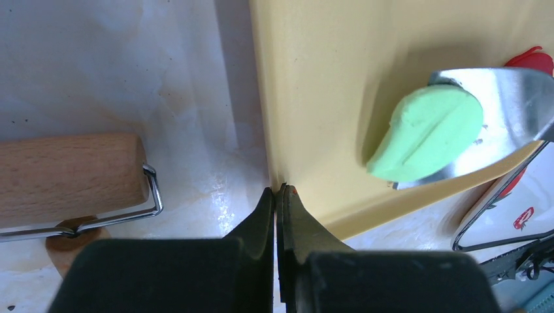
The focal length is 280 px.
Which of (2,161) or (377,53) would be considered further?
(377,53)

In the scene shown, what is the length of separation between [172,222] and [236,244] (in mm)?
134

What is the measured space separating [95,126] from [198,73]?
4.6 centimetres

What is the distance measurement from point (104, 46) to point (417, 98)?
0.425 feet

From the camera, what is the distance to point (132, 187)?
0.333 feet

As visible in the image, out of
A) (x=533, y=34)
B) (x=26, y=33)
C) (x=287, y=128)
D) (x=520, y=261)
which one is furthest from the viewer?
(x=520, y=261)

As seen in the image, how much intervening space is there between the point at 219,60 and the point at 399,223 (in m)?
0.215

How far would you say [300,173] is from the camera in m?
0.158

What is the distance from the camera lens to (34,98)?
0.098 m

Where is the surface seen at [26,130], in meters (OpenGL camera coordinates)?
(-0.094, 0.010, -0.103)

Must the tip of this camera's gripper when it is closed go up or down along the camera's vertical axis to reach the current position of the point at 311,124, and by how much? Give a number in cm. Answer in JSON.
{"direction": "up", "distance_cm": 3.5}

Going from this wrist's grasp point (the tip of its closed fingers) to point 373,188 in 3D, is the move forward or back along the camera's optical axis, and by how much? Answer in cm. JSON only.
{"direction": "forward", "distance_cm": 4.4}

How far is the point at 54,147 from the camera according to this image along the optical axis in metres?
0.093

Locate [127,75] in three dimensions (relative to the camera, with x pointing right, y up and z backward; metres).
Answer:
(-0.057, 0.030, -0.104)

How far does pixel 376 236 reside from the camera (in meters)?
0.249

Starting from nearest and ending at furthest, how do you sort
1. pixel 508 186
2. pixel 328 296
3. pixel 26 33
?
pixel 328 296
pixel 26 33
pixel 508 186

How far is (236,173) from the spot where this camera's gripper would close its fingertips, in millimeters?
26

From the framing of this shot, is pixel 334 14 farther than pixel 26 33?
Yes

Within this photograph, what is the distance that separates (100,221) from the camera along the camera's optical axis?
0.396ft

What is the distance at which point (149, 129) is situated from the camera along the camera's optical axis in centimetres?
11.9

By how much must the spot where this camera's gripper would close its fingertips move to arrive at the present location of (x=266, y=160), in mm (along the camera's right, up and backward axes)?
(-8, 17, -4)

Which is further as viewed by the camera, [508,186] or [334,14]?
[508,186]

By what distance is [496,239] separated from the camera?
36.7 cm

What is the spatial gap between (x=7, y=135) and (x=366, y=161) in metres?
0.168

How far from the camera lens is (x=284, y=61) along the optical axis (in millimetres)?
120

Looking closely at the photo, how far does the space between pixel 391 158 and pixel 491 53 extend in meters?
0.083

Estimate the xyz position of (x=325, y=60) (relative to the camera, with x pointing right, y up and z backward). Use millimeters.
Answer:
(19, 43, -125)
